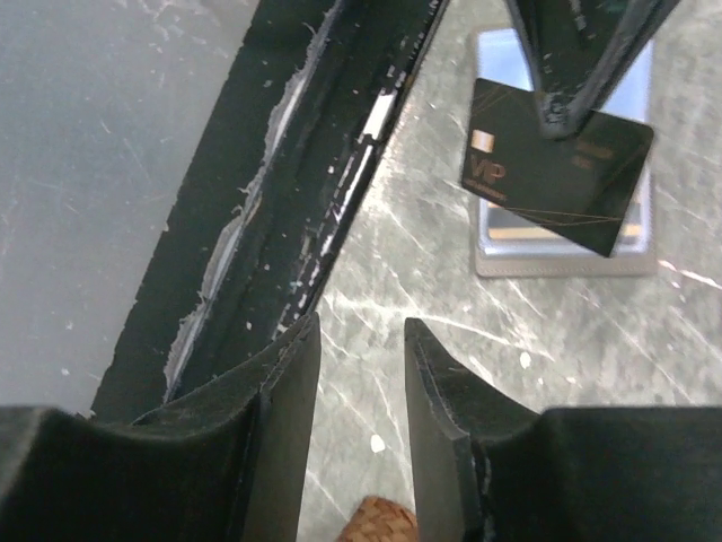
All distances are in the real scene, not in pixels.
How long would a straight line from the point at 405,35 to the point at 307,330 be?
25.8 centimetres.
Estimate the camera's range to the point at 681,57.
28.2 centimetres.
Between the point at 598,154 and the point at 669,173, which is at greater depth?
The point at 669,173.
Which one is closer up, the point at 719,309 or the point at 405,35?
The point at 719,309.
